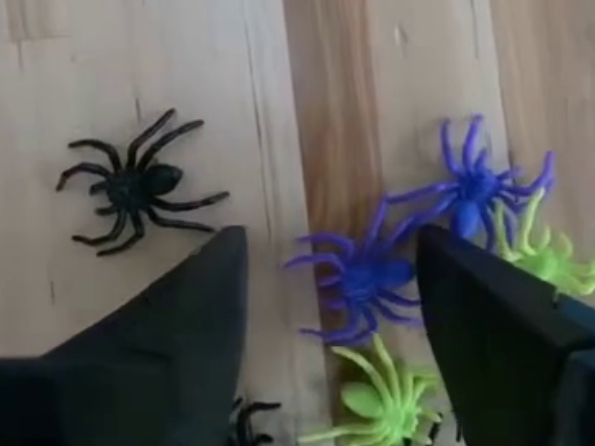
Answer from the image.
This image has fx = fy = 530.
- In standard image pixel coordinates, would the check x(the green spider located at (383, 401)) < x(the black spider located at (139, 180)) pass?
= no
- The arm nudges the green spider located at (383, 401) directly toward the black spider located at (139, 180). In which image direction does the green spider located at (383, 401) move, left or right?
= left
